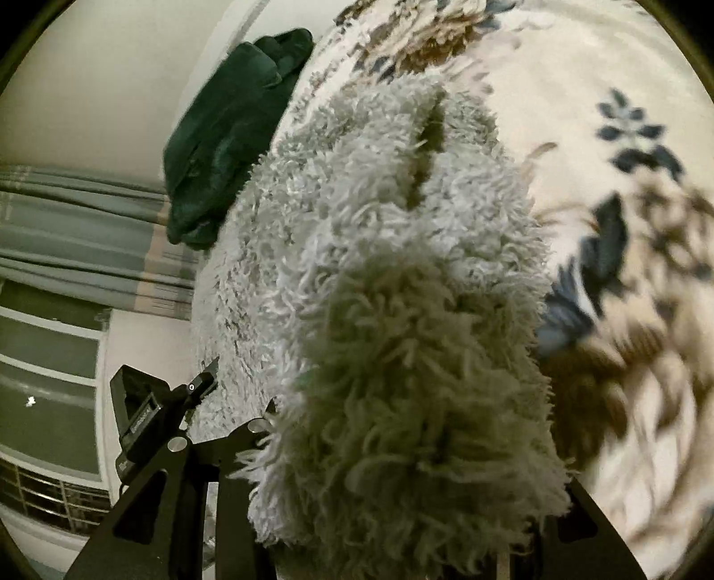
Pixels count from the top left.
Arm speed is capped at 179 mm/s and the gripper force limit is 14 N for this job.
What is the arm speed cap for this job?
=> 179 mm/s
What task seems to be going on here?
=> Handling or folding soft fabric items on a bed
Of the two, point column 159, row 129 and point column 165, row 237, which is closest to the camera? Format: JSON
=> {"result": "point column 159, row 129"}
Determine the distance from the dark green garment located at column 232, row 133 to point column 218, row 90. (Unit: centimetres) Format: JSON
=> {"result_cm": 25.4}
Which of the two, point column 184, row 152 or point column 142, row 185, is further from the camera? Format: JSON
=> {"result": "point column 142, row 185"}
Range to the dark green garment located at column 232, row 133, in centimetres? Format: JSON
=> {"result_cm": 52.3}
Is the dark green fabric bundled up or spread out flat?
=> Bundled up
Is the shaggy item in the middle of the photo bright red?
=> No, the shaggy item is a pale grey or off-white colour.
